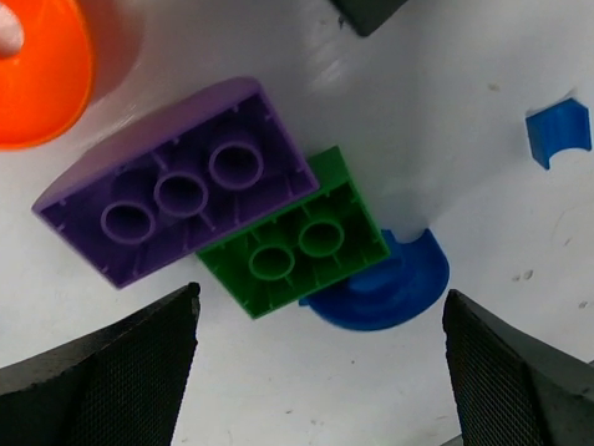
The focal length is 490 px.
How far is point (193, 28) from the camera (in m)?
0.120
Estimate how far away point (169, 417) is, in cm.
12.5
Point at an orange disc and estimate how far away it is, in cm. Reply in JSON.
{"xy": [14, 102], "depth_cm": 11.0}
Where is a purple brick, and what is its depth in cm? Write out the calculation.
Position in the image: (208, 165)
Opposite edges: (64, 238), (283, 127)
Span in pixels = √((283 - 64)² + (238 - 127)²) = 246 px
True span ≈ 6.2 cm
Distance from the camera = focal length × true span / span in pixels = 490 × 6.2 / 246 = 12.3 cm
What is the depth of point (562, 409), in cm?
7.0
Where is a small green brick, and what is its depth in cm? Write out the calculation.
Position in the image: (321, 239)
Opposite edges: (215, 274), (362, 201)
Span in pixels = √((362 - 215)² + (274 - 201)²) = 164 px
True span ≈ 4.6 cm
Distance from the camera = focal length × true span / span in pixels = 490 × 4.6 / 164 = 13.7 cm
